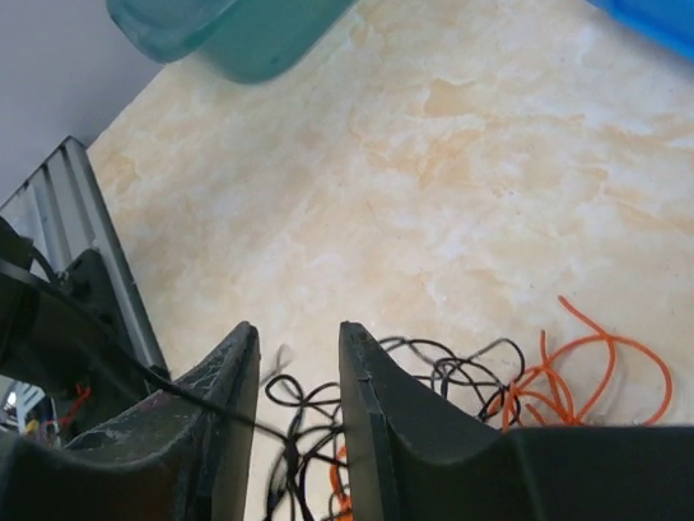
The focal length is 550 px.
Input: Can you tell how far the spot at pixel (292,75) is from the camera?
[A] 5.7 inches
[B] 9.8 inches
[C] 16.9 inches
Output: [C]
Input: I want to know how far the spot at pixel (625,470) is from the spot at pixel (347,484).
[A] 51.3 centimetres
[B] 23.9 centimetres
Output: [B]
